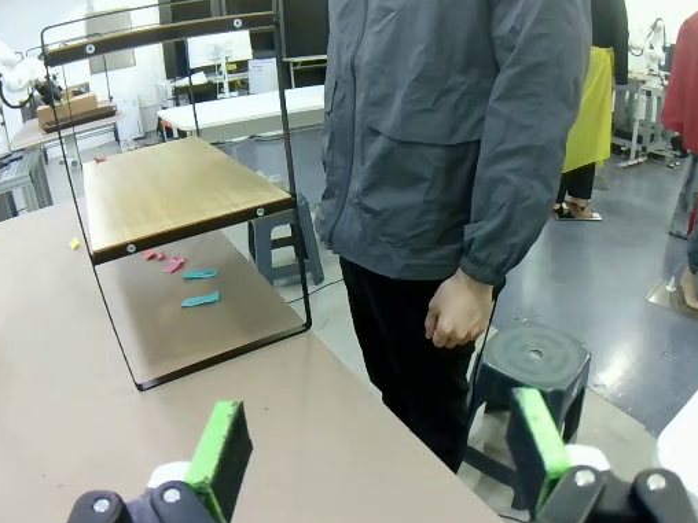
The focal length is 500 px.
Input: Range to the point at (98, 125)? (in meters) Tell me briefly.
Output: Estimated at 2.094 meters.
Input: Range to the point at (345, 21)? (in meters) Tell me briefly.
Output: Estimated at 0.679 meters.
Input: Range to the point at (691, 111)? (in meters) Tell me briefly.
Output: Estimated at 1.665 meters.
Input: Range to the point at (690, 483)? (in meters) Tell me briefly.
Output: Estimated at 0.321 meters.
Input: Range to the point at (546, 397)? (in meters) Tell me briefly.
Output: Estimated at 1.104 meters.
Input: Range to the point at (29, 378)? (in meters) Tell me briefly.
Output: Estimated at 0.493 meters.
